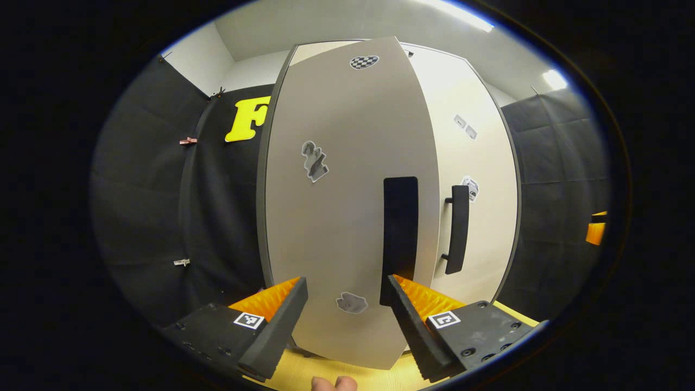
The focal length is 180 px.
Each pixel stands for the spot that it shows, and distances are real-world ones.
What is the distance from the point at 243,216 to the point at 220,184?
221 millimetres

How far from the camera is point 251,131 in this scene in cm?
74.3

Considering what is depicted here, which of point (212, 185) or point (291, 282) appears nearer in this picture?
point (291, 282)

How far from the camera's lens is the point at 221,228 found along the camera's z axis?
0.689 meters

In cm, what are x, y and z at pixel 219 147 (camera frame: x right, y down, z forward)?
(-66.9, -30.1, 70.1)

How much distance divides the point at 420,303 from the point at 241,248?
86.4cm

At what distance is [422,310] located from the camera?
0.078 metres

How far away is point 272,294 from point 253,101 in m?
1.080

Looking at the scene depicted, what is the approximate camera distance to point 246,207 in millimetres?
727

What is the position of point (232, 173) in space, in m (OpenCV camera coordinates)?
(-0.565, -0.136, 0.716)

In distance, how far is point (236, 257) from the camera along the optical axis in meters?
0.697

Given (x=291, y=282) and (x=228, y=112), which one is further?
(x=228, y=112)

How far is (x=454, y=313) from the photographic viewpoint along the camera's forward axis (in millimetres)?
60

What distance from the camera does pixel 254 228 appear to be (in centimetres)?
72.9

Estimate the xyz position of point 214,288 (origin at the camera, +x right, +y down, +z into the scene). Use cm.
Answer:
(-74.8, 58.0, 63.3)

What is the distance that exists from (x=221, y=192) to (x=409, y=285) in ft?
2.928

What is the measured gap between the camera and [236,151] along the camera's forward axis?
2.375 feet

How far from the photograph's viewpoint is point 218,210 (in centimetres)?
69.0

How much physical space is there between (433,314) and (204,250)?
101.1 centimetres

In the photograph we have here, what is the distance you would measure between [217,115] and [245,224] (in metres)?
0.744
